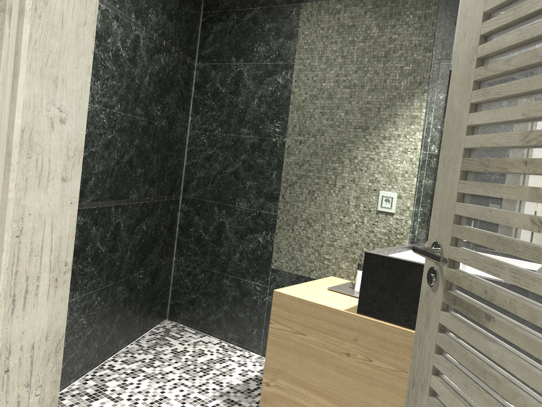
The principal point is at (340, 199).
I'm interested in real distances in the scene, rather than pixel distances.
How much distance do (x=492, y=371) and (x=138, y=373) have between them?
2.56 metres

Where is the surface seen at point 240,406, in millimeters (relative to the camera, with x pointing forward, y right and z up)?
(2717, -588, -1213)

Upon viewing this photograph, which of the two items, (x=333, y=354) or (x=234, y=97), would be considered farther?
(x=234, y=97)

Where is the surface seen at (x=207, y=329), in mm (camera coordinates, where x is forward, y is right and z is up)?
(3752, -1077, -1052)

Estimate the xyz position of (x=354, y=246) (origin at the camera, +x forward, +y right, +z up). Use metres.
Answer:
(3.09, 0.09, -0.31)

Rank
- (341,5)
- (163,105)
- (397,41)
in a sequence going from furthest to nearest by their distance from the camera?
(163,105) → (341,5) → (397,41)

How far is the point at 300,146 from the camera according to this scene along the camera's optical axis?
3.33 metres

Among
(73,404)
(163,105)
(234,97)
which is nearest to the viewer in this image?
(73,404)

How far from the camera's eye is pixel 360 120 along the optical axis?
3.08 m

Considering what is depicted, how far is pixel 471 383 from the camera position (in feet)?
3.96

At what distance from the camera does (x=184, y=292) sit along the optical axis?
390 centimetres

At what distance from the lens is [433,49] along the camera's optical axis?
2.85 meters

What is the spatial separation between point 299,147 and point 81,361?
193cm

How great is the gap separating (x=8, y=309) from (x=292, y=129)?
2.78 metres

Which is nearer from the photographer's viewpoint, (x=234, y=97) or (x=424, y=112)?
(x=424, y=112)

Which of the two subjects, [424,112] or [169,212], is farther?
[169,212]

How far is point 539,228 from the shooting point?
1027 millimetres

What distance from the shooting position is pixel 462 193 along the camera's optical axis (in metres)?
1.38

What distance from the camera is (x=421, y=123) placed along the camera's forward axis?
9.43 ft

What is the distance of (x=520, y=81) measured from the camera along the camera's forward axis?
115 cm

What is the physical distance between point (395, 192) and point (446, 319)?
1644 mm

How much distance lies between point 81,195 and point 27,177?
7.00ft

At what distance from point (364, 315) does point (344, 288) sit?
1.69ft
